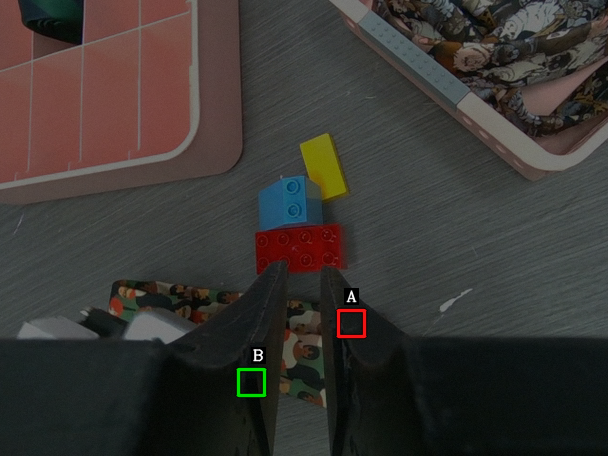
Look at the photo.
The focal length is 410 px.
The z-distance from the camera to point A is 9.2 centimetres.
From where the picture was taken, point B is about 7.7 centimetres away.
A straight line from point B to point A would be 2.7 centimetres long.
